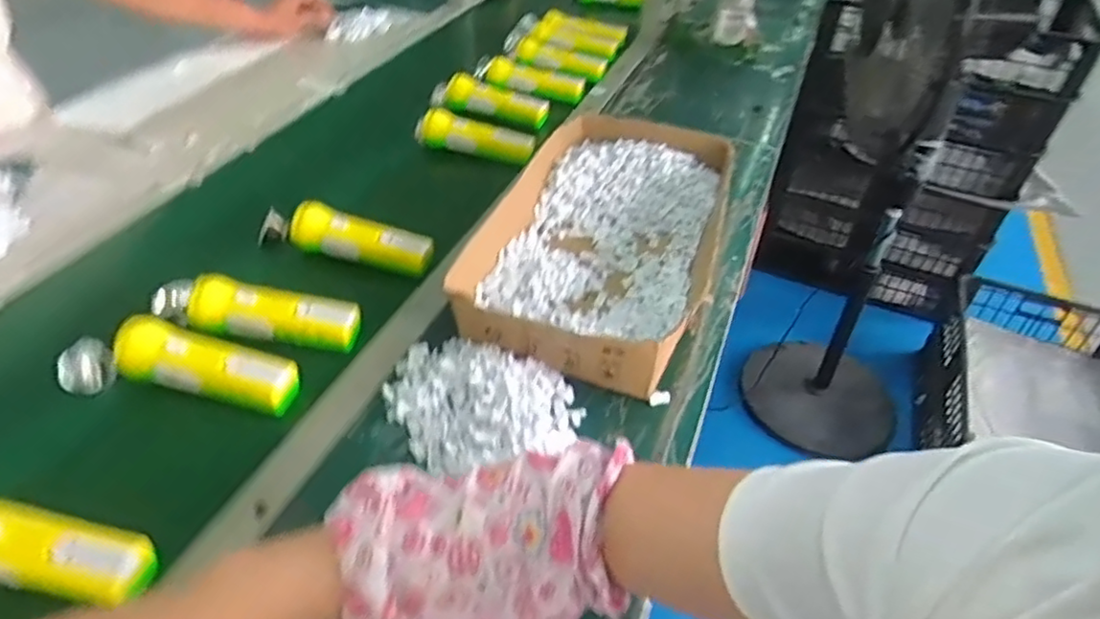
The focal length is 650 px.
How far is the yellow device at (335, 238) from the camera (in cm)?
78.4
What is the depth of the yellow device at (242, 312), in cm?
68.0
